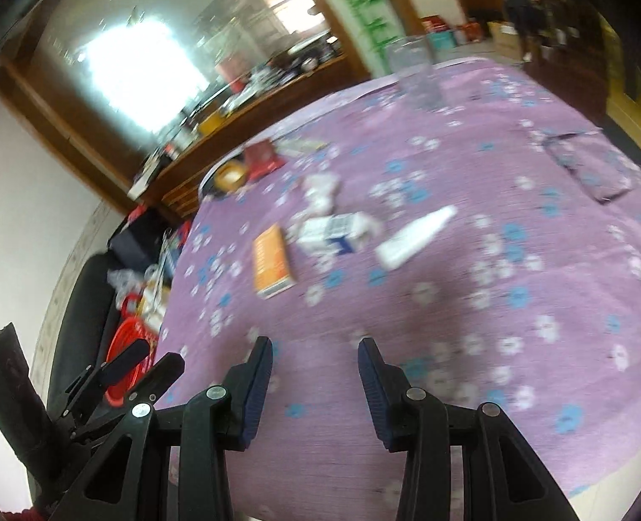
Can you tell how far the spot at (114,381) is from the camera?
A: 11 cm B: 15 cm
B
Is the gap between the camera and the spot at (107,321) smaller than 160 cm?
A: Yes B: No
A
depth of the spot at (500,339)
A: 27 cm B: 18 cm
B
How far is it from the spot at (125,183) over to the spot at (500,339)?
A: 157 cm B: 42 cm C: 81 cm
A
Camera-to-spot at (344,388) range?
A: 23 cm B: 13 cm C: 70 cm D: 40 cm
A
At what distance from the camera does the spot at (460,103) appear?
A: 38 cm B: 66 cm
A
